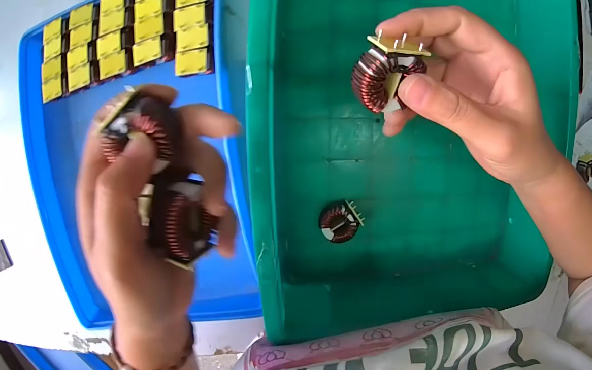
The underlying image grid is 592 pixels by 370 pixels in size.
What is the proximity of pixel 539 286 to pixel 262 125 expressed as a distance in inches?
12.16

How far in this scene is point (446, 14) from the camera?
0.124 m

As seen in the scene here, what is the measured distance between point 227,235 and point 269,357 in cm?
12.3

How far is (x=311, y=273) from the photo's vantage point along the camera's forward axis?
1.000ft

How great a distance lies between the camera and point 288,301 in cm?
28.1

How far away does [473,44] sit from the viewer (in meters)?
0.128

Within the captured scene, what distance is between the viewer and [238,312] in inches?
10.87

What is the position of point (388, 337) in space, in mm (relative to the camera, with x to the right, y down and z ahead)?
(64, 113, 206)

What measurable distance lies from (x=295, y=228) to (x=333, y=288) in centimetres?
7.3

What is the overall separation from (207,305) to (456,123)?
0.264 metres

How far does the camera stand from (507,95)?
0.426 feet

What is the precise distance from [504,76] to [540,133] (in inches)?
1.52

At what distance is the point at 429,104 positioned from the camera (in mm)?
132

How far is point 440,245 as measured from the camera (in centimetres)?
31.0

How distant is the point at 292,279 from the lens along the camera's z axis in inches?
11.91

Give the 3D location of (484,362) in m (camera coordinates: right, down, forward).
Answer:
(0.128, 0.128, 0.168)

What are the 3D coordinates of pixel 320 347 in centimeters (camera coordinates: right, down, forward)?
(1.4, 12.1, 21.2)
